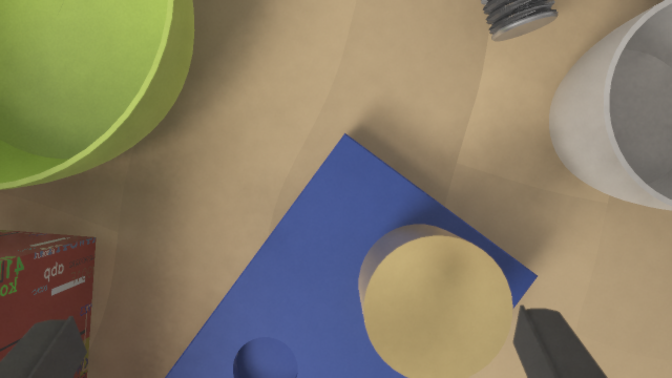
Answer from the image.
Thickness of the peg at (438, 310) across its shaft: 3.8 centimeters
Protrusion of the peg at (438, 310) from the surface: 2.9 centimeters
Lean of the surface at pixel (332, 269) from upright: 90 deg
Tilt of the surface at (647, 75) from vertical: 90 deg
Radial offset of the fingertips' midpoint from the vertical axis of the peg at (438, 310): 3.4 centimeters
